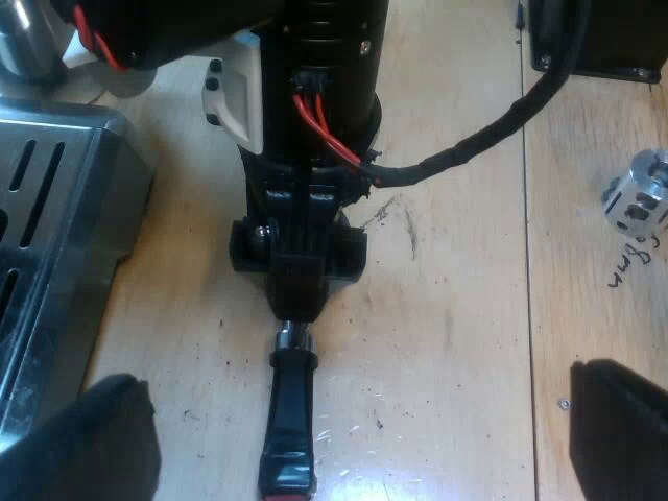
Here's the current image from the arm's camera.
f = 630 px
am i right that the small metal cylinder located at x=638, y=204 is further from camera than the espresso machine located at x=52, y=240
yes
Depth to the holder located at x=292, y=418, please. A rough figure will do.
approximately 12 in
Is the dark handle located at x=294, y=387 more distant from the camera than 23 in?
no
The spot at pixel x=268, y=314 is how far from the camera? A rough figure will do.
approximately 14 in
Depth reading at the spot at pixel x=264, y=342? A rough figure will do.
approximately 14 in
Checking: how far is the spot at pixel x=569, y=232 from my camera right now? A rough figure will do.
approximately 16 in
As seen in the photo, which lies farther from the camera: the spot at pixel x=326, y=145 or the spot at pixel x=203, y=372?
the spot at pixel x=203, y=372
